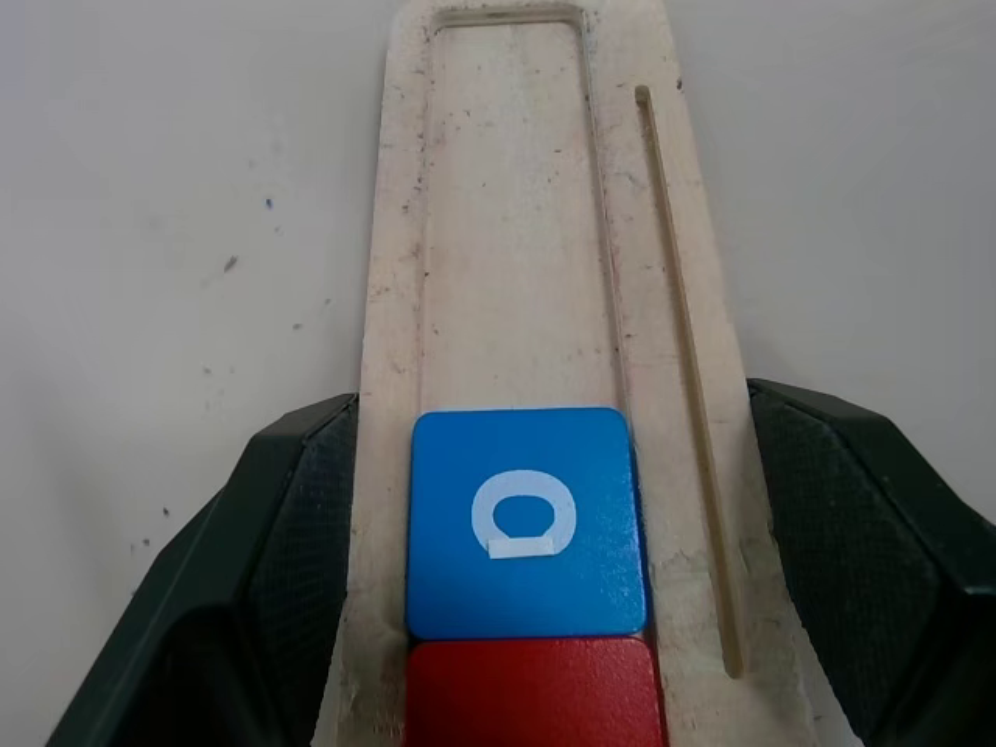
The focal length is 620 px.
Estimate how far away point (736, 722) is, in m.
0.074
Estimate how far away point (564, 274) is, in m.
0.106
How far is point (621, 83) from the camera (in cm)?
12.0
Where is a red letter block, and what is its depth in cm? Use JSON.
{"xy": [533, 694], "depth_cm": 7.3}
